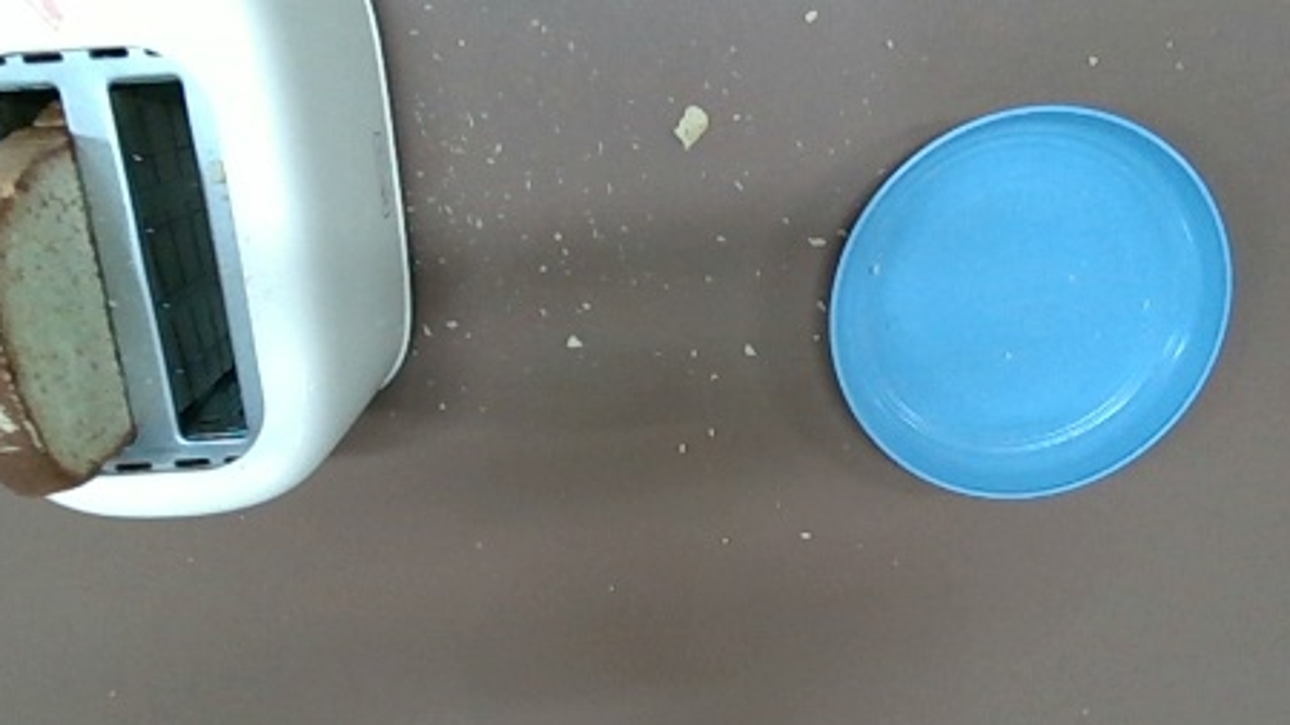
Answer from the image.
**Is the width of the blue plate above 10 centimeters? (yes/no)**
yes

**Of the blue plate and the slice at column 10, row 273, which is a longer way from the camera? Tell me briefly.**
the blue plate

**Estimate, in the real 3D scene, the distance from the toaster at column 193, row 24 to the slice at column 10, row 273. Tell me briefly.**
Just about 10.0 centimeters.

